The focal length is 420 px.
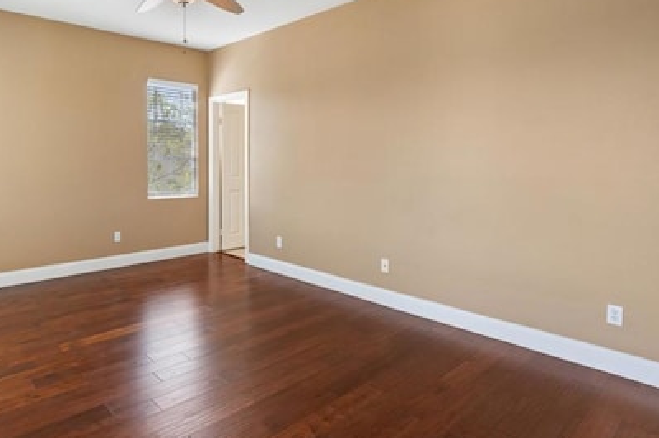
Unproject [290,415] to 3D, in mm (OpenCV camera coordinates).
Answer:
(-221, 983, 2285)

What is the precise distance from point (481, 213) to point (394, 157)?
85cm

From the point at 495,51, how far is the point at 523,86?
1.09 feet

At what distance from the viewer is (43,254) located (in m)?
4.10

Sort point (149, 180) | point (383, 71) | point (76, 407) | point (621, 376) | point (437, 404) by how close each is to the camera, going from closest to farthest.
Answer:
point (76, 407) → point (437, 404) → point (621, 376) → point (383, 71) → point (149, 180)

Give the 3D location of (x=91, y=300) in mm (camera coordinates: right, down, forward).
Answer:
(-2171, 745, 3642)

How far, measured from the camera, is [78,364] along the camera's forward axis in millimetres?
2562

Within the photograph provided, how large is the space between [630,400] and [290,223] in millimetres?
2980

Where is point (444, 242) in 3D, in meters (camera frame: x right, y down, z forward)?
(0.87, 0.16, 3.65)

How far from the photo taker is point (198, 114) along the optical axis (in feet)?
17.7

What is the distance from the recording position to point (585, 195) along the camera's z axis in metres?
3.00

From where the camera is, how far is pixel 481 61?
3.28 m

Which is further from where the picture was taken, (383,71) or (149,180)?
(149,180)

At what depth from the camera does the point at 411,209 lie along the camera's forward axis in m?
3.80

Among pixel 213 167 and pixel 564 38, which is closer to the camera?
pixel 564 38

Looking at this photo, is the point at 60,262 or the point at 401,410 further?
the point at 60,262

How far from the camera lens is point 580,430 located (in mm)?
2443

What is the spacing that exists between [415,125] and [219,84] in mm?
2871

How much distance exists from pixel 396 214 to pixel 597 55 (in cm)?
178

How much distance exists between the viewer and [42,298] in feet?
11.8

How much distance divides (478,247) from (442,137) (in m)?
0.89

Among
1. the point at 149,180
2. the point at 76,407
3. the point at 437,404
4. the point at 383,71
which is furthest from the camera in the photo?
the point at 149,180

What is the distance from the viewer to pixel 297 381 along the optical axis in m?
2.62
